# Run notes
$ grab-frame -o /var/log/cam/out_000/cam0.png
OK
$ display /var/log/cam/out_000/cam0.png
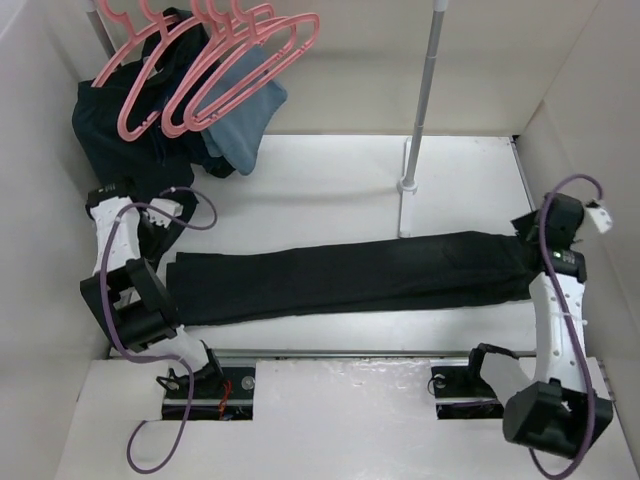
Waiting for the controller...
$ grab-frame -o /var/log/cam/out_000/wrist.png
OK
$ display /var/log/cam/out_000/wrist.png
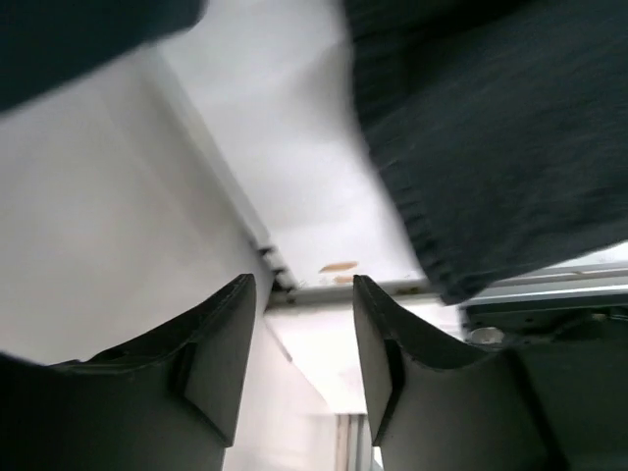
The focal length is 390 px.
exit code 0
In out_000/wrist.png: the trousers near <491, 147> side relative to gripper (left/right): right
